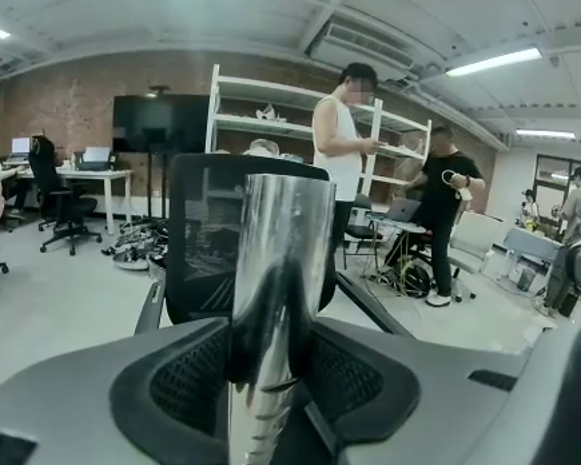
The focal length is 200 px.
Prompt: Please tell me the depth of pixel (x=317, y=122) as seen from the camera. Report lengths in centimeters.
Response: Close to 119.1 cm.

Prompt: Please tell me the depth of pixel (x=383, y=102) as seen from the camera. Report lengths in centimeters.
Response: Close to 309.2 cm.

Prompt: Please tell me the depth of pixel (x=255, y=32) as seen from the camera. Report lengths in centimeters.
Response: Close to 215.9 cm.

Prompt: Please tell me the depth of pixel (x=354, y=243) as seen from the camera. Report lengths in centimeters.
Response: Close to 292.9 cm.

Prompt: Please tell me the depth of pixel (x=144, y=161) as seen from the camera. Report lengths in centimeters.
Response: Close to 236.8 cm.

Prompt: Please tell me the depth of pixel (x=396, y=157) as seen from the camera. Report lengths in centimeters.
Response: Close to 329.3 cm.

